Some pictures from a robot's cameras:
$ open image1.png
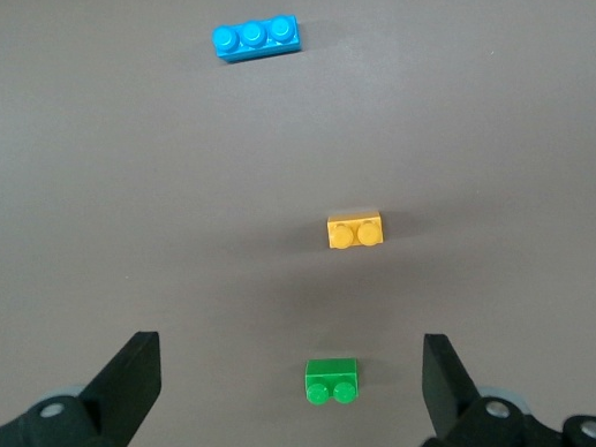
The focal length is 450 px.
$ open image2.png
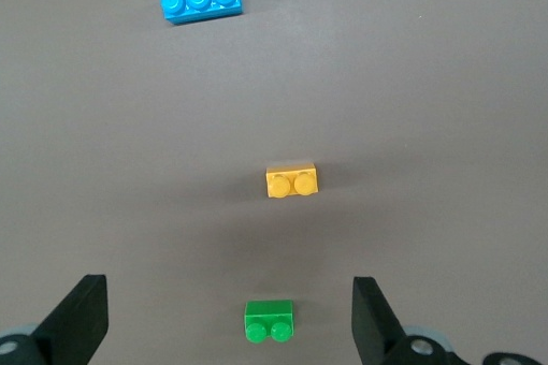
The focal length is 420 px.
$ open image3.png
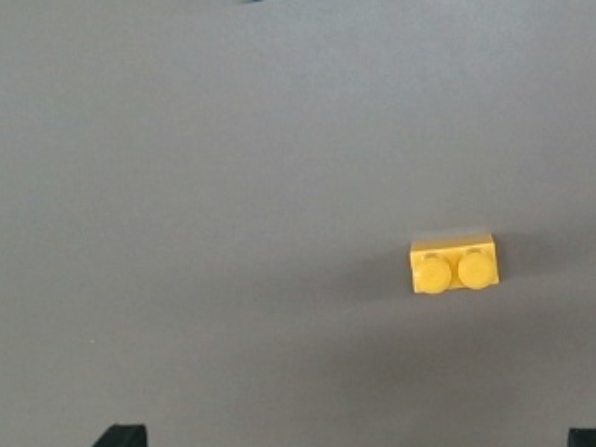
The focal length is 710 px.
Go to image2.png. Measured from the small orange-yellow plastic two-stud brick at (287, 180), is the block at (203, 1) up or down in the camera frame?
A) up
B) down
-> A
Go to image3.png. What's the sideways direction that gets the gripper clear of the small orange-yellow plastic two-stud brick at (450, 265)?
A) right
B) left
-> B
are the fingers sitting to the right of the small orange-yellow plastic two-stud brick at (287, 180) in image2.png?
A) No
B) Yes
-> A
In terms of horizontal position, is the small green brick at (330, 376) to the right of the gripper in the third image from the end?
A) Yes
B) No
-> A
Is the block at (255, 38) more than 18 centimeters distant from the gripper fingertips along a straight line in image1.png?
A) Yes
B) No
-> A
